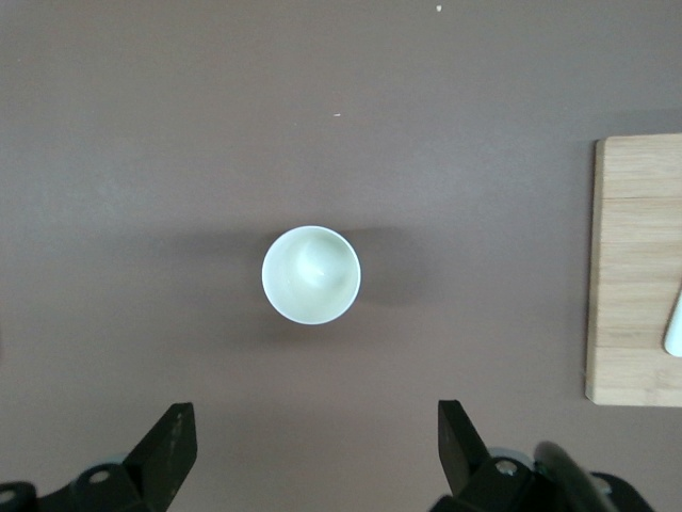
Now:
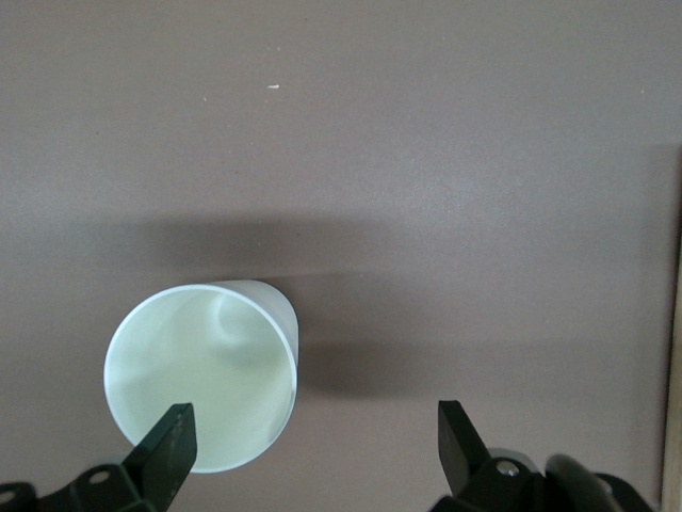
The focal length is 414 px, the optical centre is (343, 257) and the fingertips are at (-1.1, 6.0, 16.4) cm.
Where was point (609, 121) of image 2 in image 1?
[545, 126]
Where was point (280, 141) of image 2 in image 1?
[341, 148]
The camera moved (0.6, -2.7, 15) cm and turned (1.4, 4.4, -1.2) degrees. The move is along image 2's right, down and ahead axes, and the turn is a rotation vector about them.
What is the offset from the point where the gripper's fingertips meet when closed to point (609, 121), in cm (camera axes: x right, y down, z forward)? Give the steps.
Same point in image 1: (545, 126)
Lens distortion: small
Without the rotation = (545, 126) rotated by (-1.4, -4.4, 1.2) degrees = (508, 145)
Shift in x = 508 - 609 = -101 px
Pixels from centre = 508 - 343 = 165 px
Depth = (focal length · move right - pixels from centre · move ahead) / shift = (414 · 0.6 - 165 · 15) / (-101) = (248.4 - 2475) / (-101) = -2226.6 / (-101) = 22.0 cm
Right of the camera ≈ 14.3 cm
Down from the camera ≈ -7.4 cm
Offset = (right, down, depth) - fingertips = (14.3, -7.4, 22.0) - (-1.1, 6.0, 16.4) = (15.4, -13.4, 5.6) cm
Is that point where the fingertips would close? no
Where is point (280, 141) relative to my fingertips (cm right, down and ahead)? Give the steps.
Same point in image 1: (341, 148)
Lens distortion: small
Without the rotation = (341, 148) rotated by (-1.4, -4.4, 1.2) degrees = (311, 158)
Shift in x = 311 - 280 = 31 px
Pixels from centre = 311 - 343 = -32 px
Depth = (focal length · move right - pixels from centre · move ahead) / shift = (414 · 0.6 - (-32) · 15) / 31 = (248.4 - (-480)) / 31 = 728.4 / 31 = 23.5 cm
Right of the camera = (x - centre x) · depth / focal length = (280 - 343) · 23.5 / 414 = -3.6 cm
Down from the camera = (y - centre y) · depth / focal length = (141 - 257) · 23.5 / 414 = -6.6 cm
Offset = (right, down, depth) - fingertips = (-3.6, -6.6, 23.5) - (-1.1, 6.0, 16.4) = (-2.5, -12.6, 7.1) cm
Is that point where the fingertips would close? no
